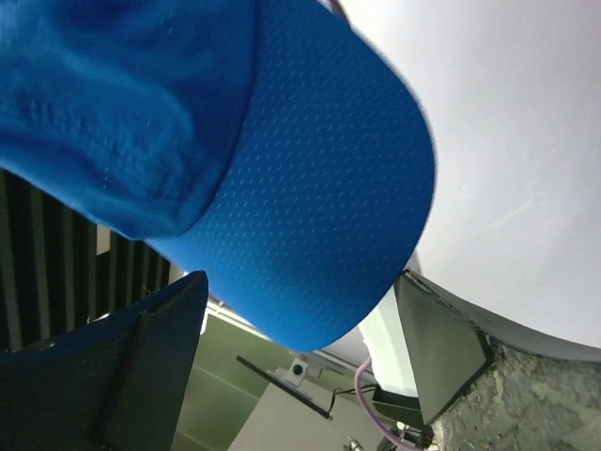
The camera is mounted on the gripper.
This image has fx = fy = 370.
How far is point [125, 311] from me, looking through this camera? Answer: About 10 cm from the camera.
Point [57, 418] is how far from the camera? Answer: About 6 cm from the camera.
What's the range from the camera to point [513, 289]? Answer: It's roughly 64 cm from the lens.
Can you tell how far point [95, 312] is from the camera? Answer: 239 cm.
